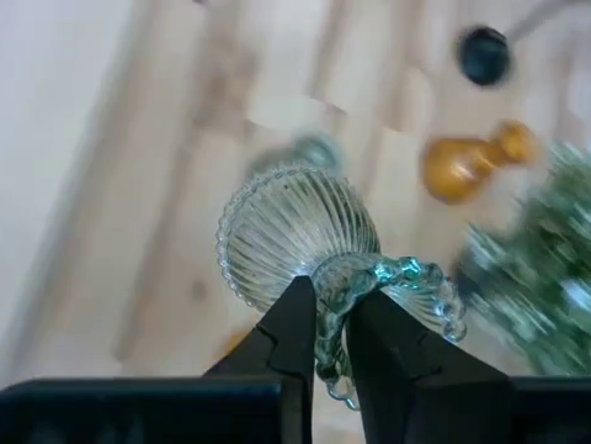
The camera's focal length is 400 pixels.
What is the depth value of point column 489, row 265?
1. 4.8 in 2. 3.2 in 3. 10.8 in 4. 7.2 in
3
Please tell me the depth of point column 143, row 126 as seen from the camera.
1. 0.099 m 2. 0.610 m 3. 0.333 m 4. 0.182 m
3
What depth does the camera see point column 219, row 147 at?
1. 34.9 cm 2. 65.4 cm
1
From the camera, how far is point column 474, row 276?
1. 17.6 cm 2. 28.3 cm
2
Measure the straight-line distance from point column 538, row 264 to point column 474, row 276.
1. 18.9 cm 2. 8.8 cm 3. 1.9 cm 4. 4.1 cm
4
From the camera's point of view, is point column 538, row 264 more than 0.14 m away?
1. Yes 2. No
1
